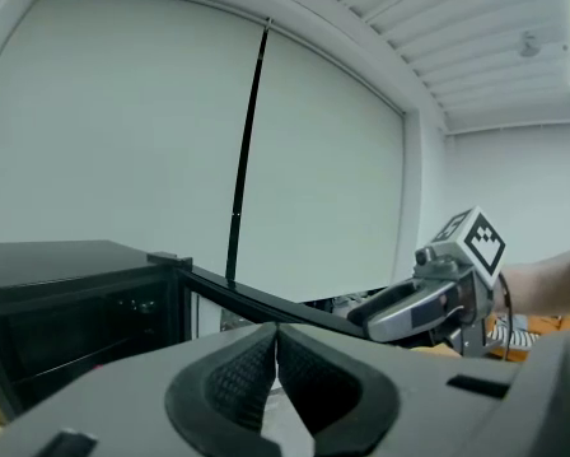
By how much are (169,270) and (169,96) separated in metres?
0.982

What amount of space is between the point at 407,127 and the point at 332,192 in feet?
4.861

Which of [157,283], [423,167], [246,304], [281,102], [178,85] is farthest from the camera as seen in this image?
[423,167]

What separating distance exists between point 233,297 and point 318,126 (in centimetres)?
134.6

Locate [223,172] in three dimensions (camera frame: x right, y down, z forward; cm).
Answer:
(-33.6, -30.8, 99.8)

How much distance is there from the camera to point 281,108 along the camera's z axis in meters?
1.123

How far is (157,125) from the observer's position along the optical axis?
0.787m

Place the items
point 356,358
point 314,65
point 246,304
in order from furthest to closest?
point 314,65 → point 246,304 → point 356,358

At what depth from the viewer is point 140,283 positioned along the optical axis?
11.14 inches

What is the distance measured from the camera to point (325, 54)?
1250mm

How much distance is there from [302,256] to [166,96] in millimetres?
1253

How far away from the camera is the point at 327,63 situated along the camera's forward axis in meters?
1.306

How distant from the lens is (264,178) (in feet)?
3.613

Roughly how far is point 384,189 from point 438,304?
6.092ft

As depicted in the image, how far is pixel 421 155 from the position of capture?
1.780m

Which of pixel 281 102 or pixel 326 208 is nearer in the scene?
pixel 281 102

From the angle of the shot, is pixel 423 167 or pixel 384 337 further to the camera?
pixel 423 167

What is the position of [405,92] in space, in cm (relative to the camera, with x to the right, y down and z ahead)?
(125.8, -140.4, 157.7)

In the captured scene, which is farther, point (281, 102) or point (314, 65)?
point (314, 65)

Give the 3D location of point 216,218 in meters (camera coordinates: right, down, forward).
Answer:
(-0.369, -0.056, 1.005)

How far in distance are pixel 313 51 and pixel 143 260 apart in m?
1.813

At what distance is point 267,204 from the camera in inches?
44.25

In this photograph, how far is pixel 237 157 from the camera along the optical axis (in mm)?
1029
